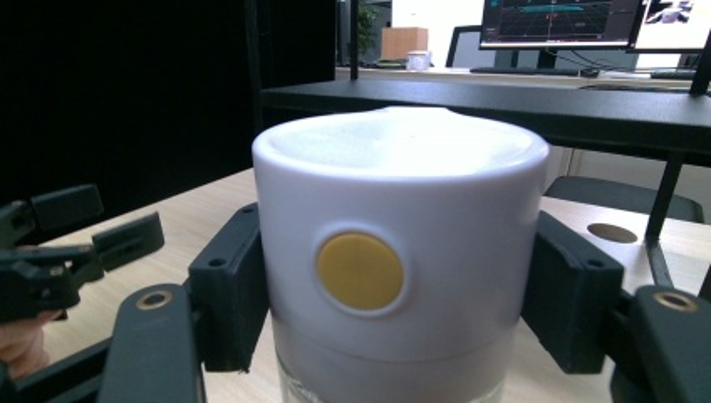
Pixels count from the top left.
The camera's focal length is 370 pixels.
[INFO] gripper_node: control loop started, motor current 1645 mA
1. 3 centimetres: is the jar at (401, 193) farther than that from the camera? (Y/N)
Y.
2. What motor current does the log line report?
The log line reports a motor current of 1645 mA.
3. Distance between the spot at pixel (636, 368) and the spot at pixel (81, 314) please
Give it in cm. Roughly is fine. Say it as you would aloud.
Forty-four centimetres.
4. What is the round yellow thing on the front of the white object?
A button
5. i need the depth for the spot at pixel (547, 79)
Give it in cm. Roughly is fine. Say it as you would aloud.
One hundred forty centimetres.
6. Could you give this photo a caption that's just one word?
Gripping
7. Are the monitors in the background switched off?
No, they're on.
